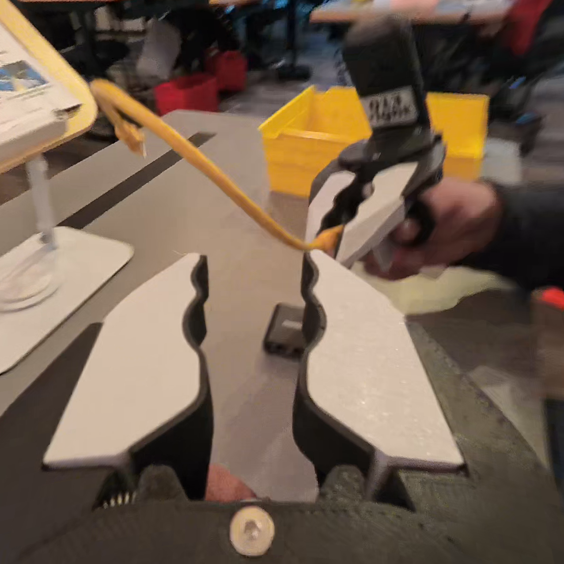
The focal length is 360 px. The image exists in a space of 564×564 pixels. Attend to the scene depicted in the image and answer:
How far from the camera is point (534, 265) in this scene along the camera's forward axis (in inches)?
13.36

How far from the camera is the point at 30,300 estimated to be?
1.263 feet

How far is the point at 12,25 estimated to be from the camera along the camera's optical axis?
36.0 centimetres

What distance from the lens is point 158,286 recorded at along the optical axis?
10.3 cm

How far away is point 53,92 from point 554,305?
5.189 ft

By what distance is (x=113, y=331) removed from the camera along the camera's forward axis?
0.280 ft

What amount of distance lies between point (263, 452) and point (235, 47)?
403.3 cm

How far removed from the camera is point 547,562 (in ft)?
0.171

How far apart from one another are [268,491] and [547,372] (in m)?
1.195

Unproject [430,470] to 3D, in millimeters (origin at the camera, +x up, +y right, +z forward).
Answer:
(-32, 25, 63)

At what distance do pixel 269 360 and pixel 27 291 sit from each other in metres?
0.297

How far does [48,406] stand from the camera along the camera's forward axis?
6.7 cm

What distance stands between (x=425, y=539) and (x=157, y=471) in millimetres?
41

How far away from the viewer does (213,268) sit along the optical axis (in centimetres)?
43.7

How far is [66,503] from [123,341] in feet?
0.121

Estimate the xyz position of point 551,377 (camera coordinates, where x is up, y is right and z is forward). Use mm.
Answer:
(-283, 787, 1122)

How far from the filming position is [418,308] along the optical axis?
1.268 feet

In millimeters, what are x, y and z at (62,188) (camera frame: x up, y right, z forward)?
(165, -391, 597)
